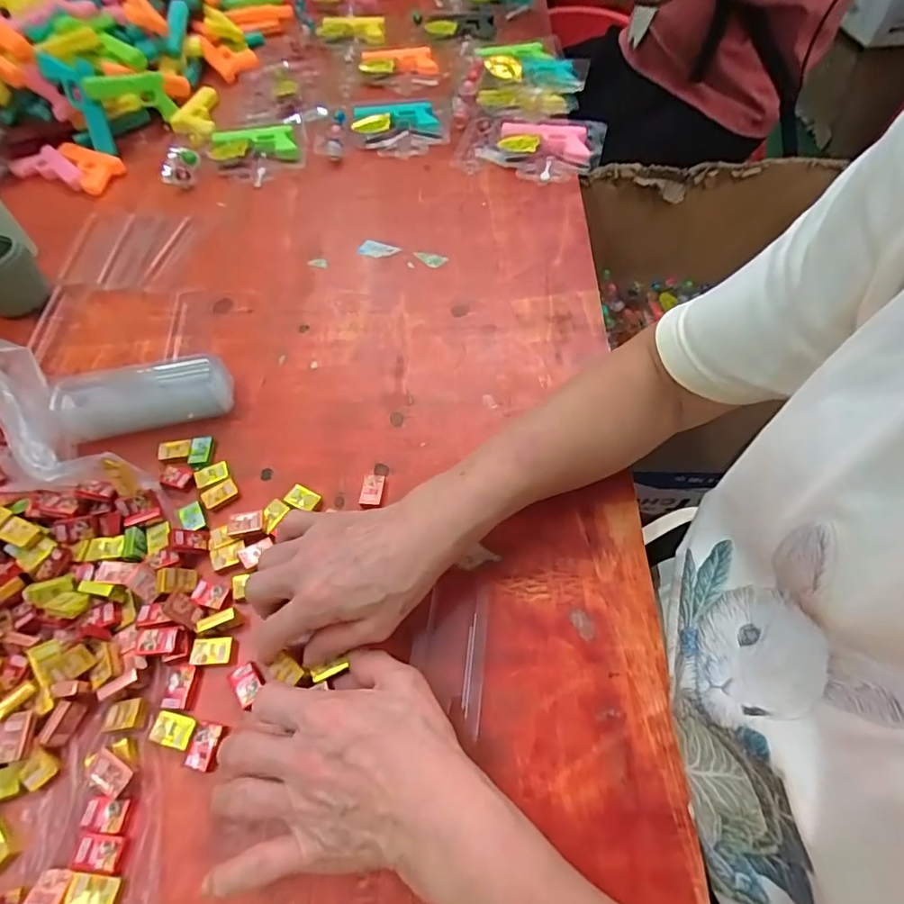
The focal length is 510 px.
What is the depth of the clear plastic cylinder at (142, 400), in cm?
43.1
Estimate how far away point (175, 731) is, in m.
0.31
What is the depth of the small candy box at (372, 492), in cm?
39.6
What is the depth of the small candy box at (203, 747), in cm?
30.9
